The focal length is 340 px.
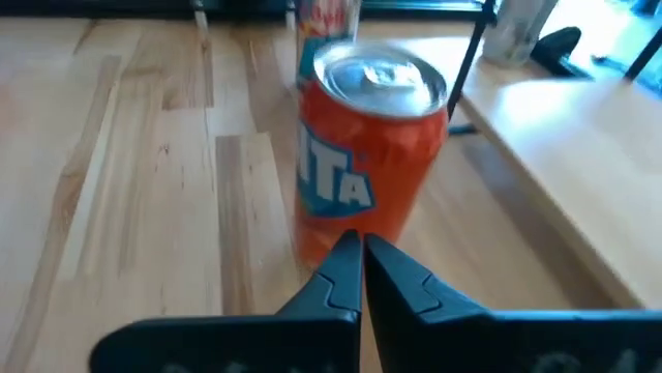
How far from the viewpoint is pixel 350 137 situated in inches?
4.82

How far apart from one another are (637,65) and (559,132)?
0.517 feet

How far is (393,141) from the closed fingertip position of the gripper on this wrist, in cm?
3.8

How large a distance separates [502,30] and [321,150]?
379mm

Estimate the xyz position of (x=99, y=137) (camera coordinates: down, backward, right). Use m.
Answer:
(-0.039, -0.260, -0.186)

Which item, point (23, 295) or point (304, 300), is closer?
point (304, 300)

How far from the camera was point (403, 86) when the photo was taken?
129mm

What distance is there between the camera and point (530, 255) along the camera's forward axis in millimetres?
237

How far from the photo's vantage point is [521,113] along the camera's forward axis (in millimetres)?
273

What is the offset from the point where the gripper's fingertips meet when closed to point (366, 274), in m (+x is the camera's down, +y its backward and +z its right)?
(0.004, 0.022, -0.003)

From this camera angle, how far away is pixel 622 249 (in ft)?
0.63

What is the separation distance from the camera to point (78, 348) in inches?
6.48

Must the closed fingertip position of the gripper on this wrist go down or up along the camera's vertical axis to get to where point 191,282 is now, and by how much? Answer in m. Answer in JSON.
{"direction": "down", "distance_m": 0.036}

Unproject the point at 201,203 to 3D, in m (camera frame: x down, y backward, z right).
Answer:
(0.011, -0.231, -0.094)

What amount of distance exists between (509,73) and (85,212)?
456 mm

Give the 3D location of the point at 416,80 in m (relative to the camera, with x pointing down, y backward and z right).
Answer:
(-0.043, -0.134, 0.032)

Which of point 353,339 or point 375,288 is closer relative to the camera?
point 353,339

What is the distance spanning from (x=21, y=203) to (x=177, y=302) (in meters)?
0.13

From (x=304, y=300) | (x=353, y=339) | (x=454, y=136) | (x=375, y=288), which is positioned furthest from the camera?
(x=454, y=136)

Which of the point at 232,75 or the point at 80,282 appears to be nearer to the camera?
the point at 80,282

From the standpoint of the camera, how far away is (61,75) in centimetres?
30.5

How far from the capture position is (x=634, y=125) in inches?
11.13

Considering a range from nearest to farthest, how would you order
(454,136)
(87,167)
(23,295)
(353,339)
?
(353,339) < (23,295) < (87,167) < (454,136)

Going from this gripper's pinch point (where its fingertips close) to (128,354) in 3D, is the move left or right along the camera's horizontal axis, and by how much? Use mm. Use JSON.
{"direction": "left", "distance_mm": 32}

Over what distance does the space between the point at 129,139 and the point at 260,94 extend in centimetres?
11.9

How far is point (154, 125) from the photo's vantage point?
0.28 metres

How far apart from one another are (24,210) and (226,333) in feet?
0.84
